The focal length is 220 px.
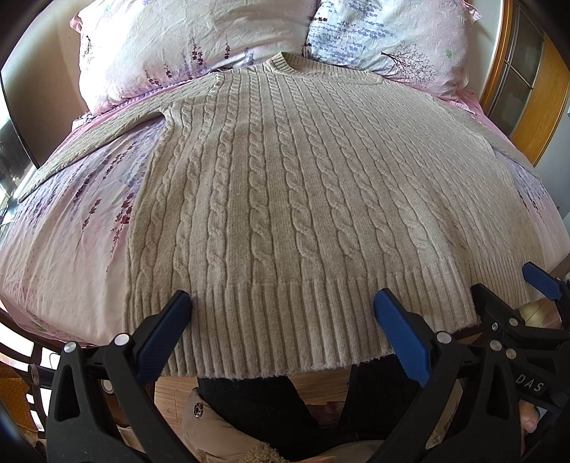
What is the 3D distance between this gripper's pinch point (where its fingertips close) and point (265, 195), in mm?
61

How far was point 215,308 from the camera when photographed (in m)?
0.102

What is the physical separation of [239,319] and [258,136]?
151 millimetres

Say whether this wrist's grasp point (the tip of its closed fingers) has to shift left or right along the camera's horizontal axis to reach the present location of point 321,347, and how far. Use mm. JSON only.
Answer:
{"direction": "right", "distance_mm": 18}

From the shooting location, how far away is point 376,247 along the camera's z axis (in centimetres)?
12.2

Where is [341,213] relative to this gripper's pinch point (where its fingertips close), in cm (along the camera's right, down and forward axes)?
(3.7, -4.7, 0.6)

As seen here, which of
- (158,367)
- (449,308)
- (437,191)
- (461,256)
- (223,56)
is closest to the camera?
(158,367)

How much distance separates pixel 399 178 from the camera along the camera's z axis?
0.159 meters

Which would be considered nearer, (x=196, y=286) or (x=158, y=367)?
(x=158, y=367)

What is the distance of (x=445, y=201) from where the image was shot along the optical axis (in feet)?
0.480

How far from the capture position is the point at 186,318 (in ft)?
0.311

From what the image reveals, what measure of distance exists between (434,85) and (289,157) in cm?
44.8

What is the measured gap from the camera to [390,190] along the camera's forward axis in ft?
0.500

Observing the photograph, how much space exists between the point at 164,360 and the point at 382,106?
0.349m

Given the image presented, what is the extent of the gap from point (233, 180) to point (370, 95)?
0.271 m

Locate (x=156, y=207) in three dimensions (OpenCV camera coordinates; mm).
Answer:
(-90, -18, 135)

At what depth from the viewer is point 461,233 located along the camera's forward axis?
0.128 meters

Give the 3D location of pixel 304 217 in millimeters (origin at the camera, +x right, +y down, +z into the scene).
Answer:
(12, -9, 133)

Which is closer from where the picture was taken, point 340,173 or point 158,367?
point 158,367

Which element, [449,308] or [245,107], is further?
[245,107]

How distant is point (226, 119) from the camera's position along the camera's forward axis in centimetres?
20.2

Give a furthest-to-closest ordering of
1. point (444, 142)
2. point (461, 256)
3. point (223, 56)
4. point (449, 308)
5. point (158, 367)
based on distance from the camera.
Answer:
1. point (223, 56)
2. point (444, 142)
3. point (461, 256)
4. point (449, 308)
5. point (158, 367)

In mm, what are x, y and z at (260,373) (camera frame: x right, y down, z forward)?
(-11, 66, 86)

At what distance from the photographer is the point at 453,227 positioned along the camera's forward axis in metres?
0.131

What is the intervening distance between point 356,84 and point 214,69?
26.7 cm

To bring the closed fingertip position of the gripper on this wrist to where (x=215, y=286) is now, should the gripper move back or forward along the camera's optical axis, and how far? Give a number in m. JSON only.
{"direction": "back", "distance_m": 0.023}

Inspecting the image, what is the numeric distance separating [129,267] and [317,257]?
0.115 meters
